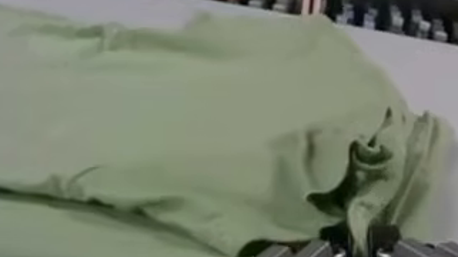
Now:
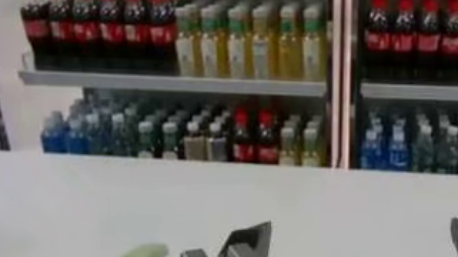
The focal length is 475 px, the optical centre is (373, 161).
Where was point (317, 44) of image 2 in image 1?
out of view
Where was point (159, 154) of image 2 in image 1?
hidden
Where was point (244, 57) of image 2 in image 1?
out of view
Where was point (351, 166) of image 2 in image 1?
hidden
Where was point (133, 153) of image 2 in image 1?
hidden
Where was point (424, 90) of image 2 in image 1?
out of view
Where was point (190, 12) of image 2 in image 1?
out of view
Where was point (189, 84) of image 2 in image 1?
out of view
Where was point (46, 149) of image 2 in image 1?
out of view
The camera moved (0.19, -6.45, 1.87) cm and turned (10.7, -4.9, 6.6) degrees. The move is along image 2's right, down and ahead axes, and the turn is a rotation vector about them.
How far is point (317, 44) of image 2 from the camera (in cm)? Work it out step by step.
Match in image 1: out of view, so can't triangulate
Depth ~ 135.4 cm
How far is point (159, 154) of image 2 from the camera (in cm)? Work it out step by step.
Match in image 1: hidden, so can't triangulate
Depth ~ 147.7 cm
